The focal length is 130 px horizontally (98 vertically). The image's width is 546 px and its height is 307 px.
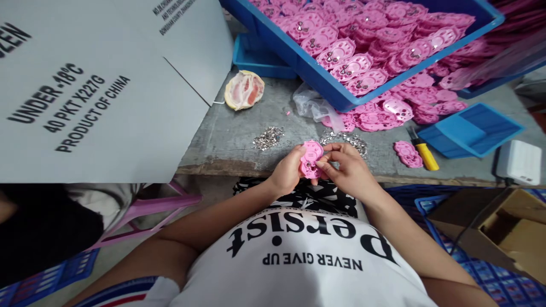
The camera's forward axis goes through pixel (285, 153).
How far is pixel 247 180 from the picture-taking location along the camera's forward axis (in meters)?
0.43

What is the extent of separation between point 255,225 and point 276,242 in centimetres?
3.9

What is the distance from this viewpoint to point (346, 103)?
1.127 ft

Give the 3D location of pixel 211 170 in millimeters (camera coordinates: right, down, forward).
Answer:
(-179, 54, 325)

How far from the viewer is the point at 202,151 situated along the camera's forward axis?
1.128ft

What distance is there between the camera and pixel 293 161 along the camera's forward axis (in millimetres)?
215

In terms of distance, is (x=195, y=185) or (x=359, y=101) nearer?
(x=359, y=101)

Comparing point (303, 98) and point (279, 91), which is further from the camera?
point (279, 91)

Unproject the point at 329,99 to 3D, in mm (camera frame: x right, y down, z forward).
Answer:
(120, -191, 364)

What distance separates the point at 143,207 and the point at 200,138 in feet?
2.03

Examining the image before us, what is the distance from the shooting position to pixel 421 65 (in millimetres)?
286

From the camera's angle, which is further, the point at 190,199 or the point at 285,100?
the point at 190,199

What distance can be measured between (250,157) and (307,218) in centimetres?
22.0

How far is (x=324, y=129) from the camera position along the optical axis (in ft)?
1.23

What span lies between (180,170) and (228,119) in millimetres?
211

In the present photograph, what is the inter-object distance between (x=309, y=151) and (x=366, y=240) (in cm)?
18.8

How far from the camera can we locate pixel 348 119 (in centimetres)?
37.8

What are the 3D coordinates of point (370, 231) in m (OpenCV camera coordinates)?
(0.119, 0.145, 0.188)

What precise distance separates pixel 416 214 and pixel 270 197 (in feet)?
2.55

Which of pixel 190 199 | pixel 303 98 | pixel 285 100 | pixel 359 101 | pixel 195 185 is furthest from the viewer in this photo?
pixel 195 185

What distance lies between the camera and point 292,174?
21.3cm

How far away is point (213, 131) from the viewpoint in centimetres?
36.6

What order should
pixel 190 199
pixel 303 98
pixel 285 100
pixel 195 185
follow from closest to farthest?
1. pixel 303 98
2. pixel 285 100
3. pixel 190 199
4. pixel 195 185
